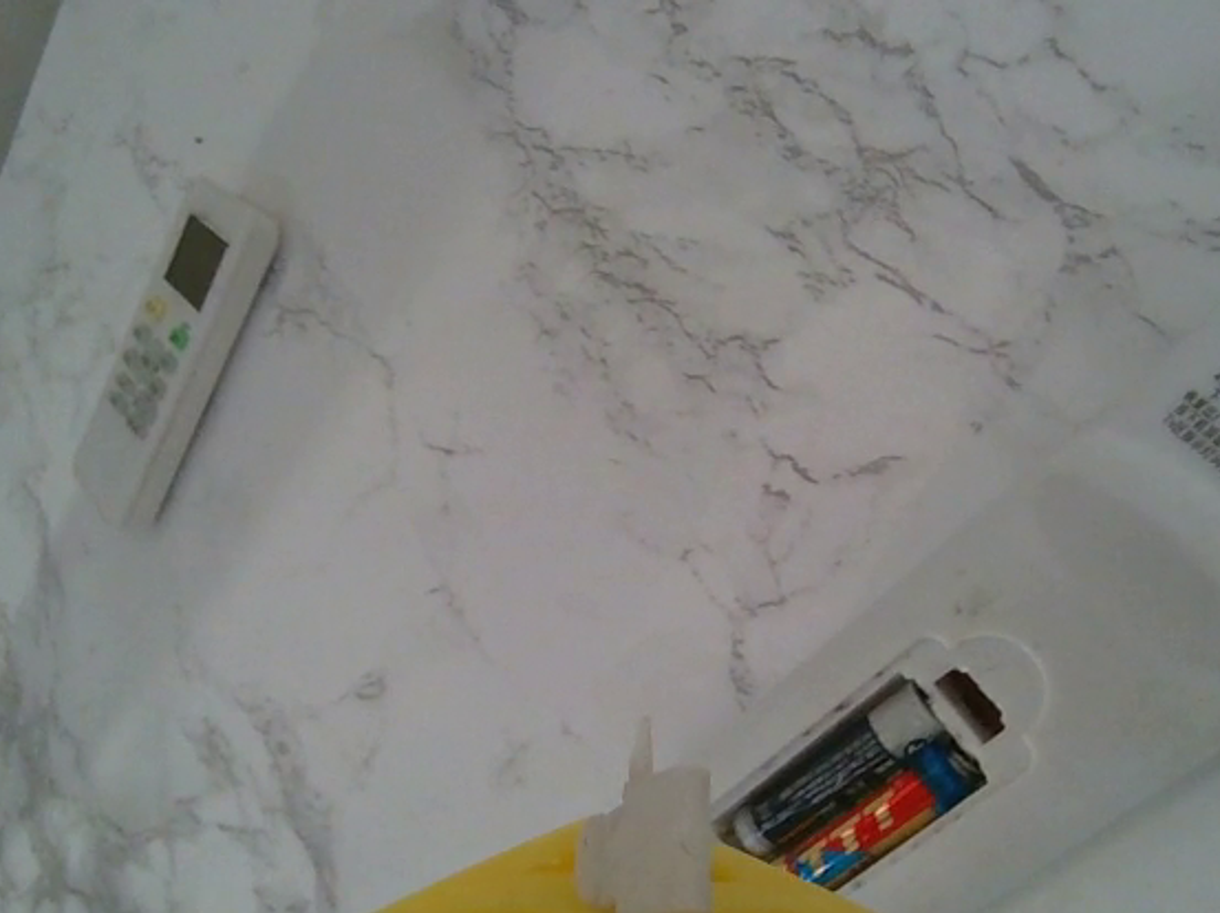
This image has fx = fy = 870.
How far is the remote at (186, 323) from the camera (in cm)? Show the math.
Actual size: about 12.9 cm
Edge pixels: (103, 514), (241, 199)
Size in pixels = sqrt((241 - 103)^2 + (514 - 199)^2) = 344 px
Depth = focal length * actual size / size in pixels = 870 * 12.9 / 344 = 32.6 cm
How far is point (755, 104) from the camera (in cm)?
20.1
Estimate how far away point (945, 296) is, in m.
0.17
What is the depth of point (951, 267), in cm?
16.9
